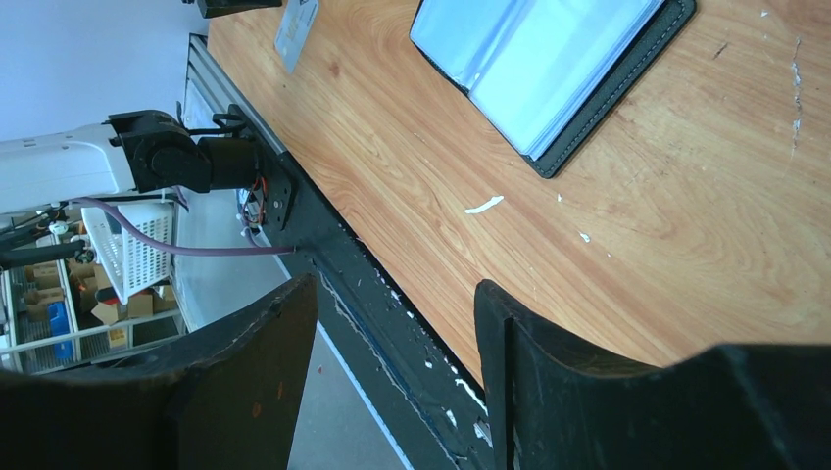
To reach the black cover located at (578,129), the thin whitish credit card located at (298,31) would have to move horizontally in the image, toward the right.
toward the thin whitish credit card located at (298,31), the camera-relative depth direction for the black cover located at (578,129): farther
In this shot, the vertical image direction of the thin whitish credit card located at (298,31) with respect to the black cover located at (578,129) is up.
